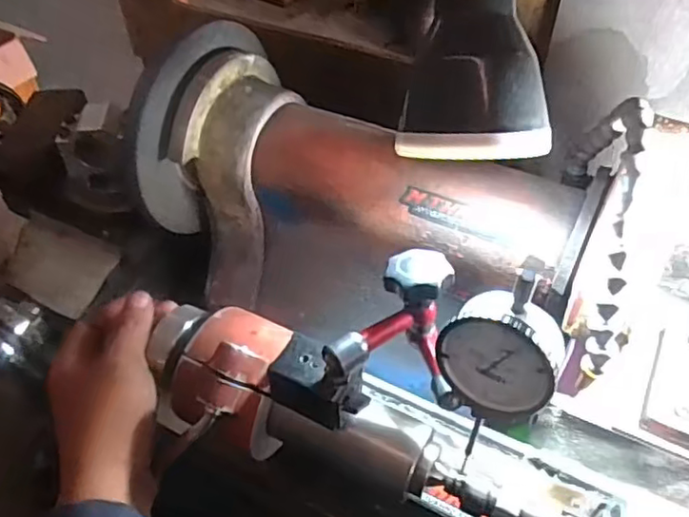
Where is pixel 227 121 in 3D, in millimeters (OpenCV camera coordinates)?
(-94, -111, 493)

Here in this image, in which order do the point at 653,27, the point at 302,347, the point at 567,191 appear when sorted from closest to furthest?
the point at 302,347 < the point at 567,191 < the point at 653,27

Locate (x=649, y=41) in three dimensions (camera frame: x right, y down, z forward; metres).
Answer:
(0.281, -0.200, 0.566)

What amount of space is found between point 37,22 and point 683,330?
2387 millimetres

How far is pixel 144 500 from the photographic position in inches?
14.27

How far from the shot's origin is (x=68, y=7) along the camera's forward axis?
2225mm

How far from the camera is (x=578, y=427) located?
492 millimetres

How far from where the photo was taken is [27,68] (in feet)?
5.364

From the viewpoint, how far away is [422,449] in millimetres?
354

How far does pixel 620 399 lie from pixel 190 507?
1.835 ft

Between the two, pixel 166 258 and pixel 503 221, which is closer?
pixel 503 221

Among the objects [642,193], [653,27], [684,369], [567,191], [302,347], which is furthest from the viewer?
[642,193]

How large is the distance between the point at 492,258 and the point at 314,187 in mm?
147

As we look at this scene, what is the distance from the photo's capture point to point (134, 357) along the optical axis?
0.376m

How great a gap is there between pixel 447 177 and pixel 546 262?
0.300 ft

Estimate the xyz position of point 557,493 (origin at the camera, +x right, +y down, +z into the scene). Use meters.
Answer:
(0.133, 0.148, 0.385)

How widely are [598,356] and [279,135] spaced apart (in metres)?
0.298

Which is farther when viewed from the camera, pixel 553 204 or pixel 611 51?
pixel 611 51

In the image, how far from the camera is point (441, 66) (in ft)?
1.074

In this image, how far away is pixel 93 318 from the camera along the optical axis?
423mm

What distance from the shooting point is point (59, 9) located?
7.259 ft

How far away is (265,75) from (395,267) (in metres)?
0.288

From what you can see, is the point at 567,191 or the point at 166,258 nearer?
the point at 567,191
